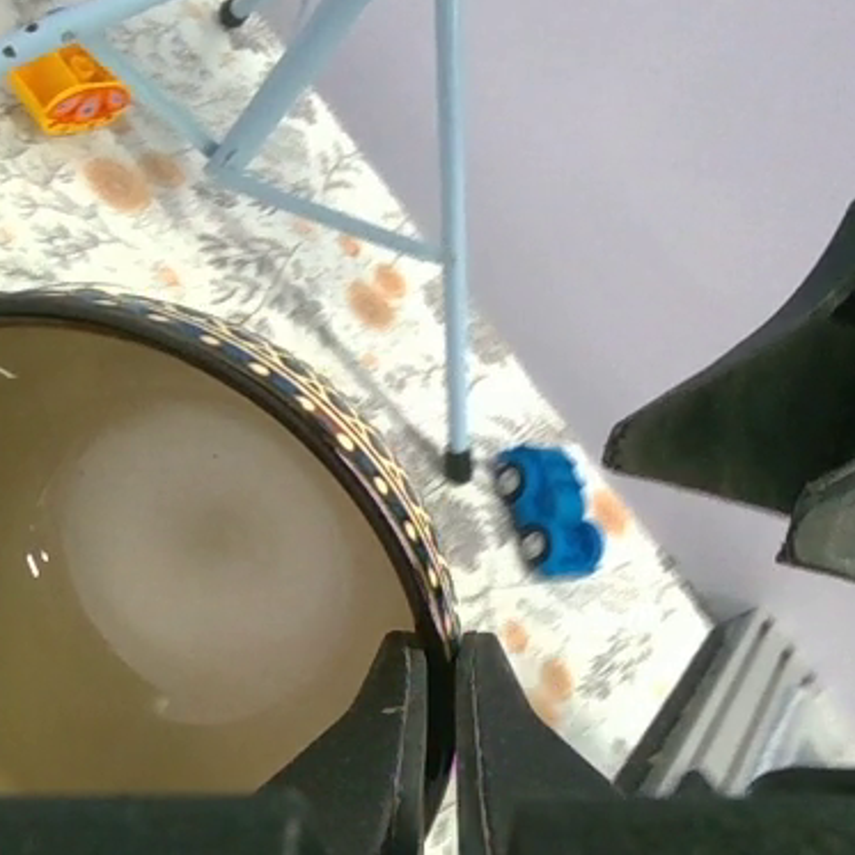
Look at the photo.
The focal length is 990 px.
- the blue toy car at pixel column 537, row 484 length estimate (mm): 95
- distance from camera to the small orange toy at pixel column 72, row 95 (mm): 541
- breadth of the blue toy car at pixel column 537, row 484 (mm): 51
